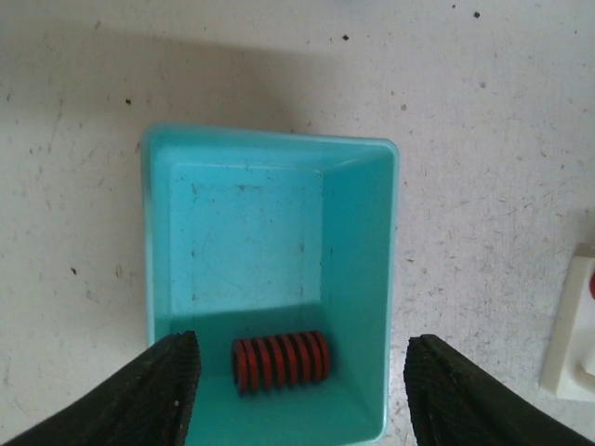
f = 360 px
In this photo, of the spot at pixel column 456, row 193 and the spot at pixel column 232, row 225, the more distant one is the spot at pixel column 456, row 193.
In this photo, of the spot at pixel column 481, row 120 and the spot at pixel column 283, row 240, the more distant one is the spot at pixel column 481, row 120.
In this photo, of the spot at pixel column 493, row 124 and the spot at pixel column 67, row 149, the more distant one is the spot at pixel column 493, row 124.
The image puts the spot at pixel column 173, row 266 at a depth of 201 mm.
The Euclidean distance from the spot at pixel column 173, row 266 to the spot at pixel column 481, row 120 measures 236 mm.
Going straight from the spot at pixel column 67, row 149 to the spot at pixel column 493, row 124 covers 279 mm.
